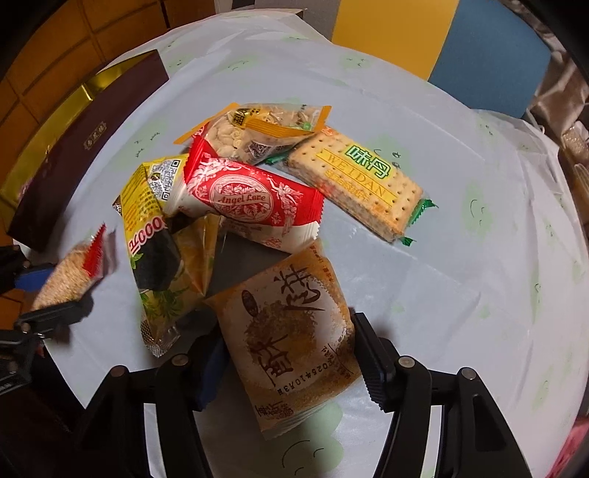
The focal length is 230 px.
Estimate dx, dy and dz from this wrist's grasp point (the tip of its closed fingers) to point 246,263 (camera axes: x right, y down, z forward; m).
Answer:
(-0.027, -0.032, 0.000)

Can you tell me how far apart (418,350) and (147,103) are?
1.174 feet

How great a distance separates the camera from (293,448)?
0.316 ft

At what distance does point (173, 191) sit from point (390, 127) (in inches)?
7.48

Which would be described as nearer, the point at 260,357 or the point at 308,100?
the point at 260,357

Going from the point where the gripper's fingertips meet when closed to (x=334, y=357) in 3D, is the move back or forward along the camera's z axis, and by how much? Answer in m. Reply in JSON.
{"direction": "back", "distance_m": 0.033}

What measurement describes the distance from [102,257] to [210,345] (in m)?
0.118

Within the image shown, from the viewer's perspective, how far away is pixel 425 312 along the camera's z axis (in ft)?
0.407

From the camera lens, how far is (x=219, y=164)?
0.355ft

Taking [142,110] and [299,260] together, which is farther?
[142,110]

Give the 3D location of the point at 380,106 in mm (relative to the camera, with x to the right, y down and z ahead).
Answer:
(91, -155, 183)

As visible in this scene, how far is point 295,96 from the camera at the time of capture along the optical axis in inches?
7.06

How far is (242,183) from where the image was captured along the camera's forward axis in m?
0.113

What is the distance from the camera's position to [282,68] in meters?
0.198

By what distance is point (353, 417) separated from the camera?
104 millimetres

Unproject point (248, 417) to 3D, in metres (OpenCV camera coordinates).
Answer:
(-0.025, 0.091, 0.102)

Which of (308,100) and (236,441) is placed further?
(308,100)

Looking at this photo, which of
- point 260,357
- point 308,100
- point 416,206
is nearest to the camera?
point 260,357

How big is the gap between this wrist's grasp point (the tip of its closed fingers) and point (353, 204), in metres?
0.077

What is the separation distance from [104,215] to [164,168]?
0.280 ft

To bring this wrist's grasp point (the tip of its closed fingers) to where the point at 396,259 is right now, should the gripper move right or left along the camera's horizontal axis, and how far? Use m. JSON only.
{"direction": "right", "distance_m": 0.065}

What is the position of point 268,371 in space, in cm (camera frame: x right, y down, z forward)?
(-1.1, 5.1, 9.0)

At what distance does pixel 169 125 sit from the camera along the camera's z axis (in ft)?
0.542

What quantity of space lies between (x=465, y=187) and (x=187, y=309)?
23.7 centimetres

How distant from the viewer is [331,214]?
0.142 m

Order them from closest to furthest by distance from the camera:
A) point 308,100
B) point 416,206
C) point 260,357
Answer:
point 260,357
point 416,206
point 308,100

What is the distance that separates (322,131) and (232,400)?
0.603ft
